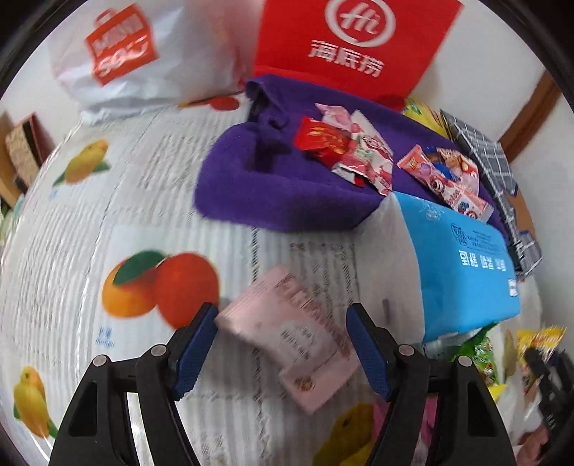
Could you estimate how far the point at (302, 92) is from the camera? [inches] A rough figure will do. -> 9 in
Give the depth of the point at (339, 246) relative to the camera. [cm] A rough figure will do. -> 16 cm
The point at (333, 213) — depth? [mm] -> 141 mm
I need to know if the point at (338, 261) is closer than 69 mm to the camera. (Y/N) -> N
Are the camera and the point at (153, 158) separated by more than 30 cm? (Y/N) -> N
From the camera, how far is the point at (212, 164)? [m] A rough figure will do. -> 0.13 m
